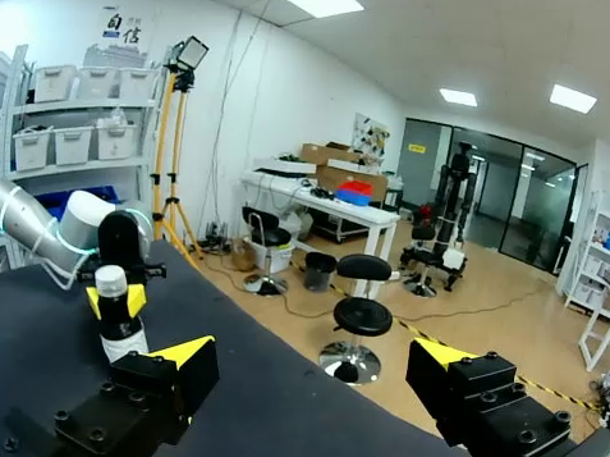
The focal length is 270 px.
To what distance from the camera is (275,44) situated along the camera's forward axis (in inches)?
97.74

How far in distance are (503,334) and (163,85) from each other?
326.9 cm

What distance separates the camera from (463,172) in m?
2.367

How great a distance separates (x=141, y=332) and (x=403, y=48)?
11.133ft

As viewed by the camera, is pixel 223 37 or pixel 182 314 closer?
pixel 182 314

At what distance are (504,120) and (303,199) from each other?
398.2cm

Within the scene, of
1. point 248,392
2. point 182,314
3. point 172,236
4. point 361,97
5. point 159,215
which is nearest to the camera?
point 248,392

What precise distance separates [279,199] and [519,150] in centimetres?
419.1

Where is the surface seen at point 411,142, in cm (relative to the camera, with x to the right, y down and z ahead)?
(207.0, -174.0, 487.6)

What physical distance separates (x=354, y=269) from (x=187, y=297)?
0.980 meters

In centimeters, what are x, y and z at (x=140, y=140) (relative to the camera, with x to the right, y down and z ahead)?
(-135.6, -75.7, 184.1)

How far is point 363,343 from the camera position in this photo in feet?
5.192

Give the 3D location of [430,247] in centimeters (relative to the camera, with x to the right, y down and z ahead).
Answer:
(139.2, 19.2, 276.9)

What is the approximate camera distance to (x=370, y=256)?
1.440 m

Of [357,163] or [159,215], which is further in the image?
[357,163]

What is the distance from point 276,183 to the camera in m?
2.292

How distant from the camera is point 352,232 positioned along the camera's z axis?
338.1 centimetres

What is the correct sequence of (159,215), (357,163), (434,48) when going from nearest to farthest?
(159,215)
(434,48)
(357,163)

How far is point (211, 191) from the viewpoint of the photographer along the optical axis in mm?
2583

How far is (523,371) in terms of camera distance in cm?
121.8

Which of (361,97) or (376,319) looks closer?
(376,319)

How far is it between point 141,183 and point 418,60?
3.310 meters

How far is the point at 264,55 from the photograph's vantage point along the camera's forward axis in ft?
8.056
